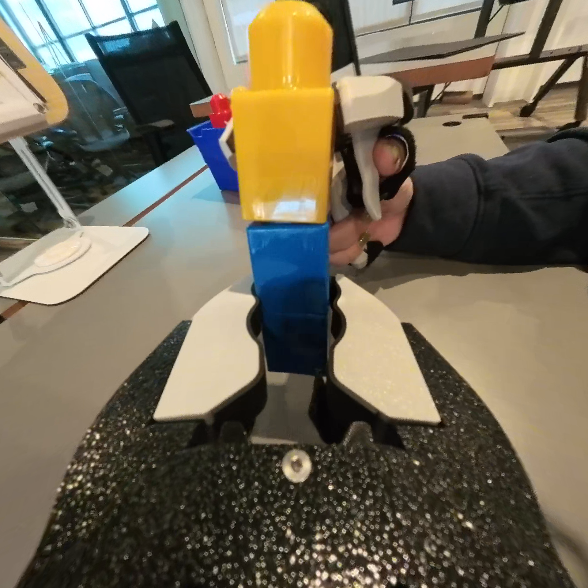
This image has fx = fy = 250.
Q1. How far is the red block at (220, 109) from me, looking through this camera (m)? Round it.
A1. 0.38 m

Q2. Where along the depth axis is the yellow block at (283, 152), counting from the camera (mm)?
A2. 79 mm

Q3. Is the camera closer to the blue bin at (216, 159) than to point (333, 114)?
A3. No

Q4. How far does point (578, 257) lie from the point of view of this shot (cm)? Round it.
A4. 21 cm

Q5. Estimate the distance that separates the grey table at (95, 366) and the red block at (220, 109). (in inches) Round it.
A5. 15 in

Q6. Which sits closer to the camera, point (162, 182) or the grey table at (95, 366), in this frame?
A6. The grey table at (95, 366)

